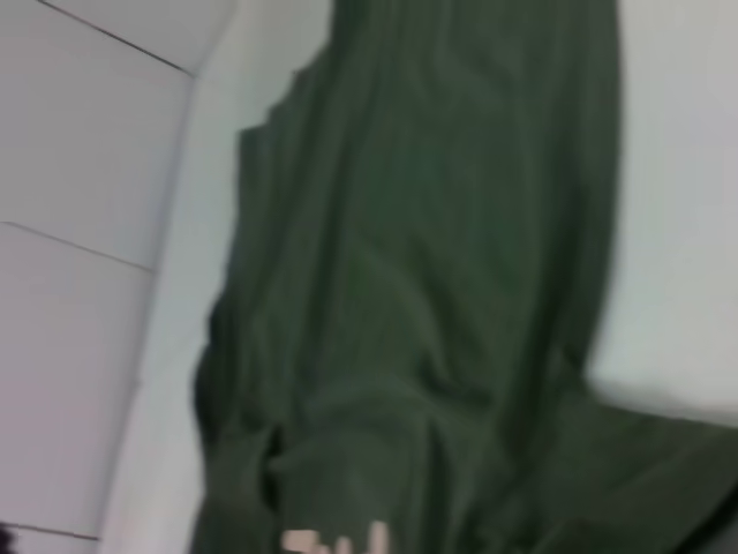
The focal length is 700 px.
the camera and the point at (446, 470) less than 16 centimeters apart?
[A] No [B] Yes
A

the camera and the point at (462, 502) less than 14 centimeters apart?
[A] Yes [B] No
B

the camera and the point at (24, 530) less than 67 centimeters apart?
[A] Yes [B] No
B

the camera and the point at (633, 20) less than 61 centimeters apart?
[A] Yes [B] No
A

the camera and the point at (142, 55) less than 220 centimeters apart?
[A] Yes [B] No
A

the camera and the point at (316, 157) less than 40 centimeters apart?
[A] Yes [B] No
B

